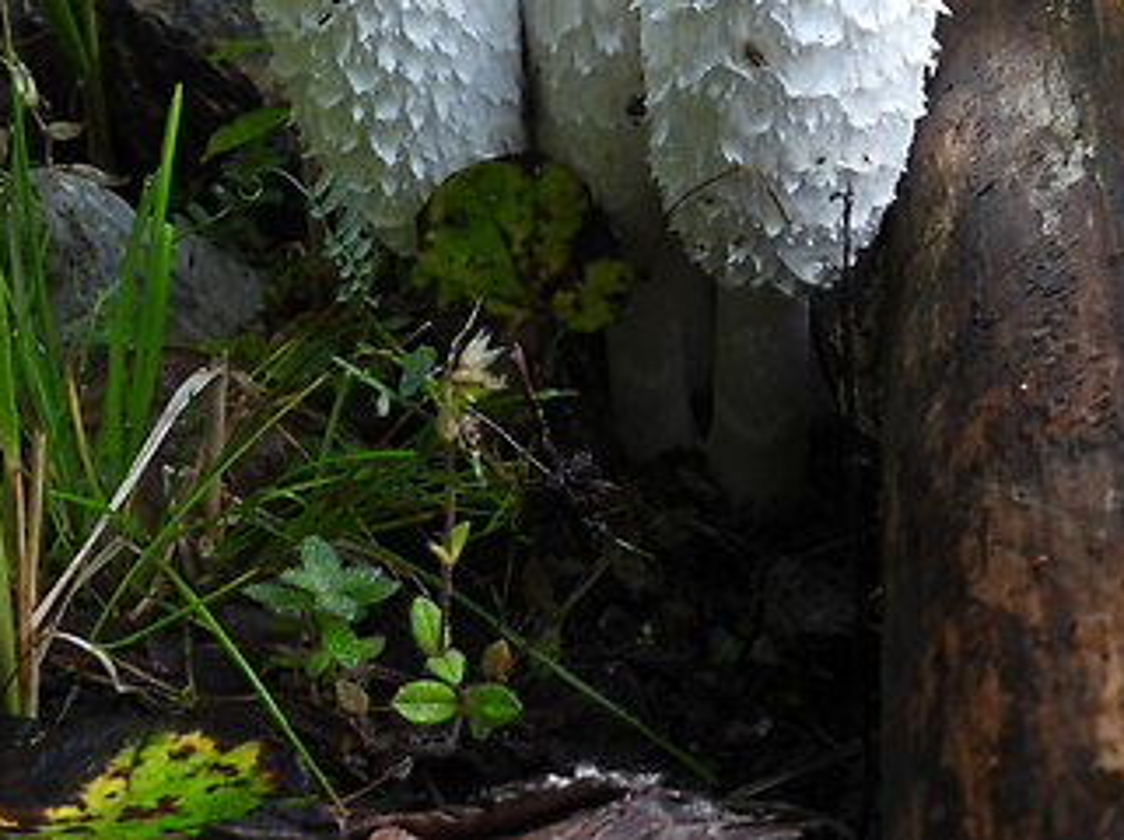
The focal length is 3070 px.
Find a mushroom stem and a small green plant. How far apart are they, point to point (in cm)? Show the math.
Mushroom stem: pixel (761, 397), depth ≈ 54.9 cm
Small green plant: pixel (327, 607), depth ≈ 47.2 cm
Gap in the image plane ≈ 7.7 cm
Depth gap = 54.9 − 47.2 = 7.7 cm
Distance = √(gap in the image plane² + depth gap²) = √(7.7² + 7.7²) = 10.9 cm
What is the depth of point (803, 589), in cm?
52.0
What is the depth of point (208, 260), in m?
0.59
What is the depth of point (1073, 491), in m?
0.44
